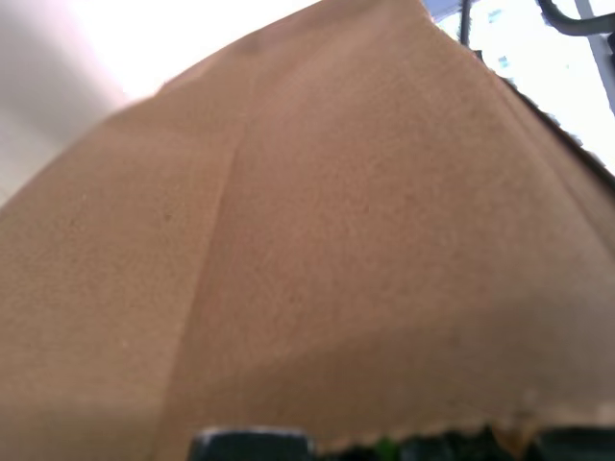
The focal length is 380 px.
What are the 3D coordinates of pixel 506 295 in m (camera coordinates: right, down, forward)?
(0.058, 0.018, 0.107)

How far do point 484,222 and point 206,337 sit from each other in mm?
108

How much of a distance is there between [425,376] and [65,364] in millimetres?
136

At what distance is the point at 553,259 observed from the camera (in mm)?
108

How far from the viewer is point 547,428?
0.07 metres

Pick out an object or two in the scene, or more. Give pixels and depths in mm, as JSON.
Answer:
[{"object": "green plush toy", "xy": [386, 448], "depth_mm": 103}]

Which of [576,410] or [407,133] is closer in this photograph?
[576,410]

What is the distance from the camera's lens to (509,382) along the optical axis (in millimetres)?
99

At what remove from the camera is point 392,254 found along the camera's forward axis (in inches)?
4.90

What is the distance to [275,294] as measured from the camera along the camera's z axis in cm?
13.7

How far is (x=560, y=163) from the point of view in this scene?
126 mm

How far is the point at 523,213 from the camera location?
0.381ft

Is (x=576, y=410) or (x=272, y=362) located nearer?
(x=576, y=410)

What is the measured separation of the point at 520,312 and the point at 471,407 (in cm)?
2.9

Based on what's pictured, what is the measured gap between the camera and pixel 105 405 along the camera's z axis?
0.467 feet

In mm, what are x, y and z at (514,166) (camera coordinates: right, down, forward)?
(68, -21, 122)

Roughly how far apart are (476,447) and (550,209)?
0.07 meters
